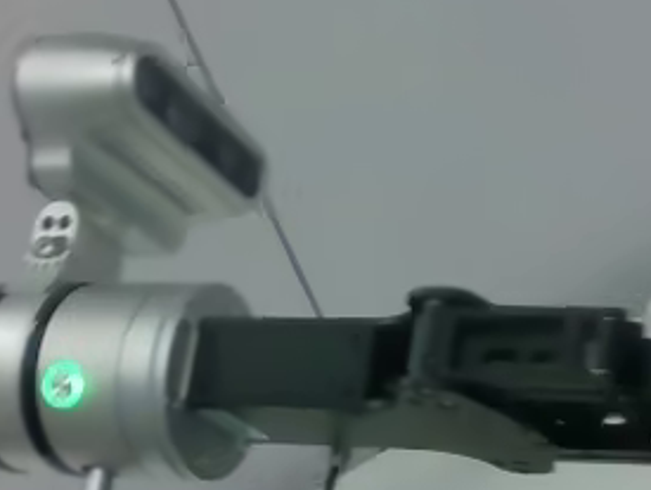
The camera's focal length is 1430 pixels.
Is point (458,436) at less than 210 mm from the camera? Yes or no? no
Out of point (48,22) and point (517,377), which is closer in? point (517,377)
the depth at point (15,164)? 811 mm
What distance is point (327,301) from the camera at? 883 mm
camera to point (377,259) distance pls 889 mm
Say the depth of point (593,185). 926 mm
